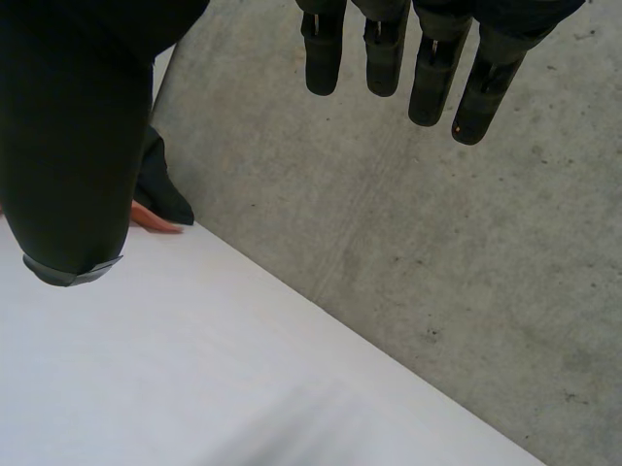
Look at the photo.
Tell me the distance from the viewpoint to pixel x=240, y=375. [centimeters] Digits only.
42.4
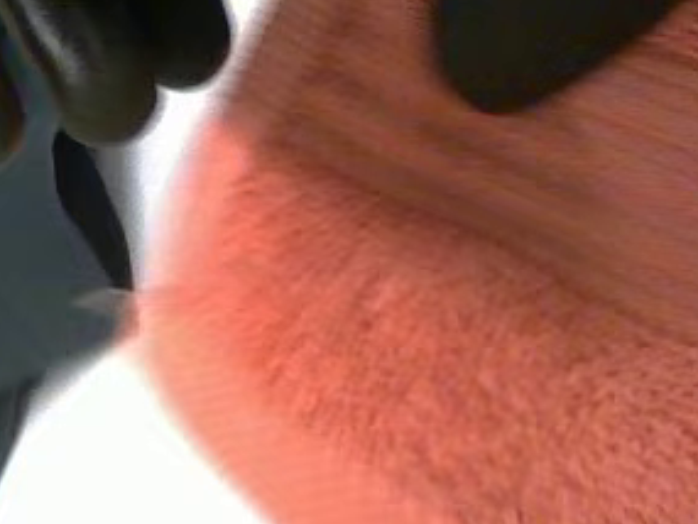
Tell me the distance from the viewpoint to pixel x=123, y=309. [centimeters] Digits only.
28.3
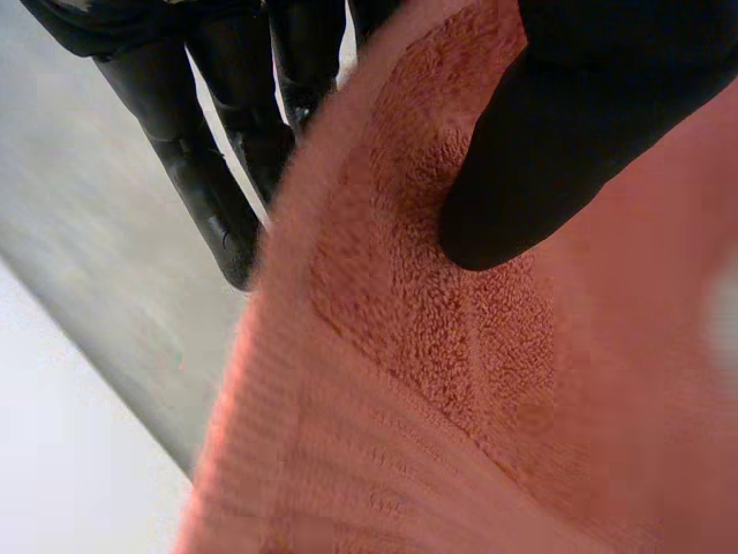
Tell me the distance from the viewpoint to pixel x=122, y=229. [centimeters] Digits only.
64.2
